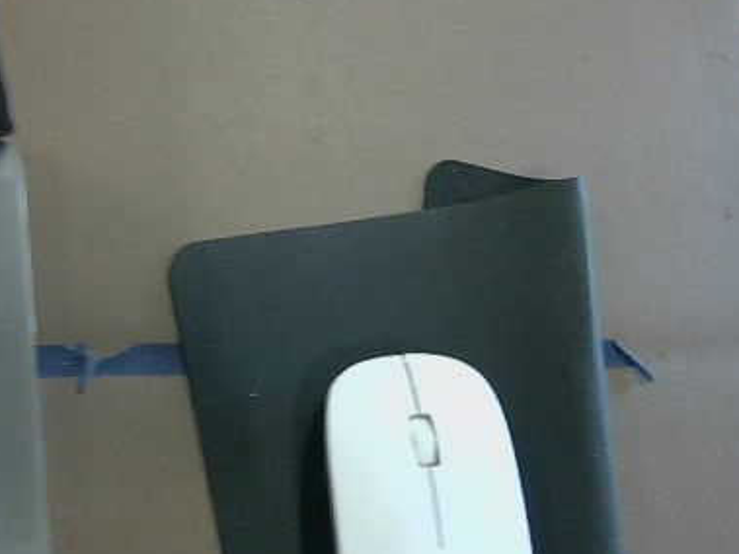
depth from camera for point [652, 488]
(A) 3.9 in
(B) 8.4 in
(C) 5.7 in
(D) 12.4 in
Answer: (D)
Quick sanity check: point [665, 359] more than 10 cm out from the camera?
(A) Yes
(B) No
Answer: (A)
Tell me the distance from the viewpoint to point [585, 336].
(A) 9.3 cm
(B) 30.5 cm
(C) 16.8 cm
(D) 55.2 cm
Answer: (B)
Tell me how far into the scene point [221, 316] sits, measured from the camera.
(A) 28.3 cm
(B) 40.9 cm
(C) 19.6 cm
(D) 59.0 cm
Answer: (A)
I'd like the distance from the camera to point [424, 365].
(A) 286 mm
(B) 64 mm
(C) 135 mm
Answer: (A)
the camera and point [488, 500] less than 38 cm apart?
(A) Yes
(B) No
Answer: (A)
